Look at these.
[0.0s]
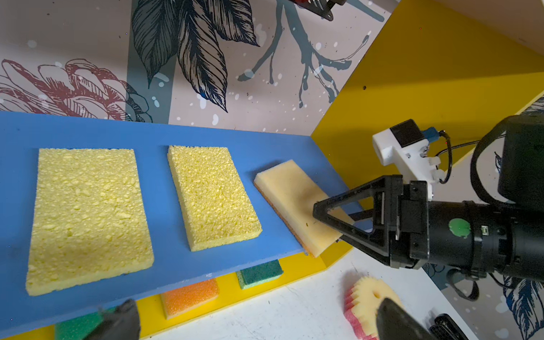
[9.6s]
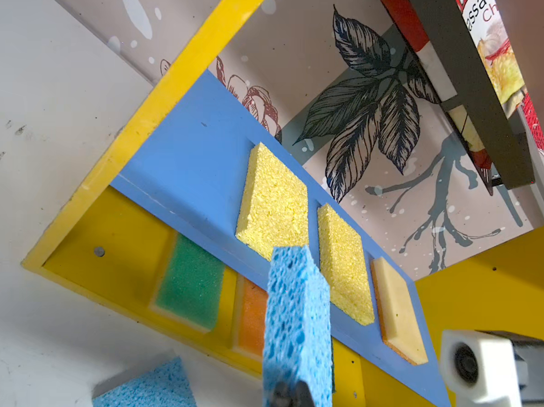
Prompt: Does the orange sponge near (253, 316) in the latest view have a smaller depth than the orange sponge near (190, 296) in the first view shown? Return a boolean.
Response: false

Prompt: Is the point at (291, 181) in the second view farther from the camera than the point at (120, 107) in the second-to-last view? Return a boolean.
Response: false

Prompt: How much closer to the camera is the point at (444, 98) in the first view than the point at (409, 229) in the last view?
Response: 43.8cm

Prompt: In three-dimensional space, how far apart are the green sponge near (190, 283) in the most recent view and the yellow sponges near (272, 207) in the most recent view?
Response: about 12.8cm

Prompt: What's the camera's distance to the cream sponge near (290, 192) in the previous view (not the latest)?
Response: about 31.3cm

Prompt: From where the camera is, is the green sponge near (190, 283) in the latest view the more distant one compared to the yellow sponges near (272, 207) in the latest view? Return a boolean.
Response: true

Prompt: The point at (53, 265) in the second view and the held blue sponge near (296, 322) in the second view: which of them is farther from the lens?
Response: the point at (53, 265) in the second view

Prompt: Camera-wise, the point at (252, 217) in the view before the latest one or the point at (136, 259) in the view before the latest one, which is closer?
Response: the point at (136, 259) in the view before the latest one

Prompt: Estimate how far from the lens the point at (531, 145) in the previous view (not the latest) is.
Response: about 18.8cm

